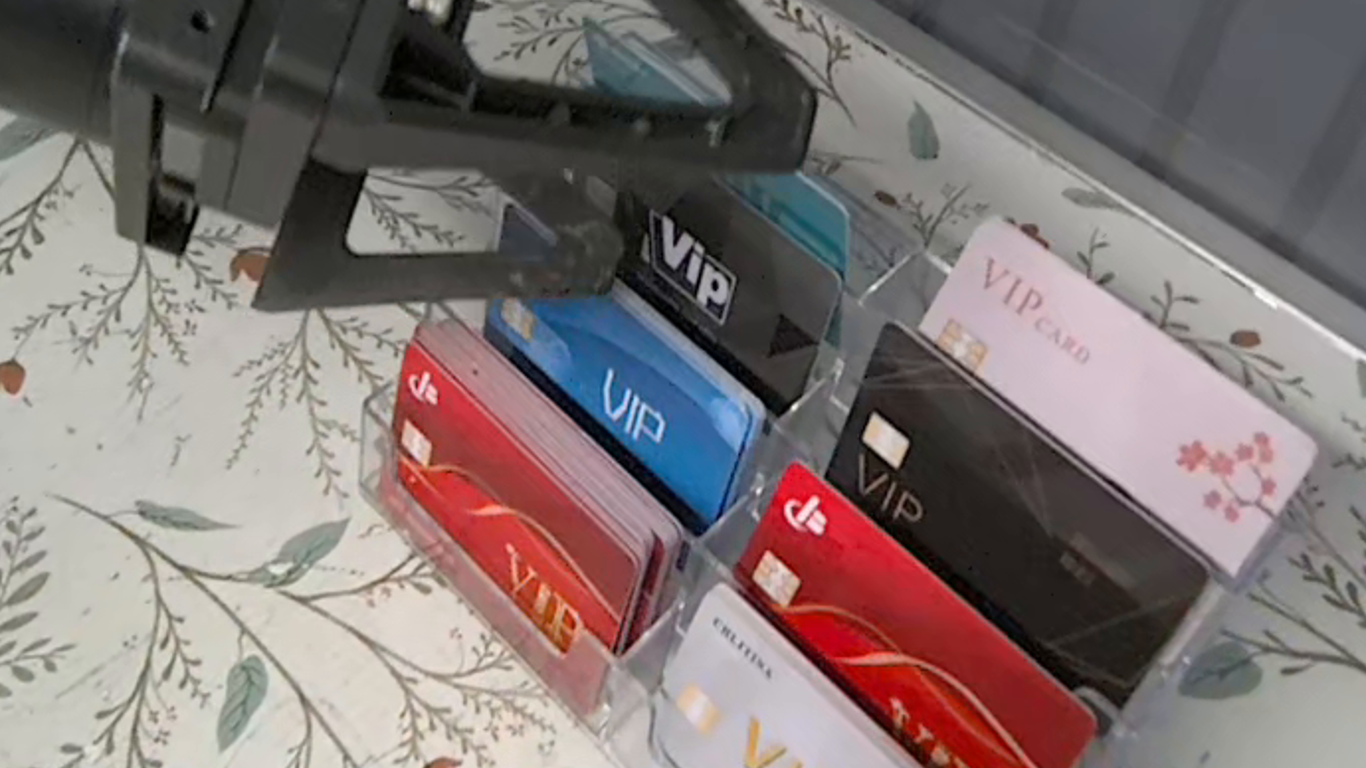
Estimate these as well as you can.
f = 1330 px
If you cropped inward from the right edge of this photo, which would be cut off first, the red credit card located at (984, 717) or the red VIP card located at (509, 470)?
The red credit card.
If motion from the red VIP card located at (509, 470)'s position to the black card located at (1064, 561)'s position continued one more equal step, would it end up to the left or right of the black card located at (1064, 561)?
Right.
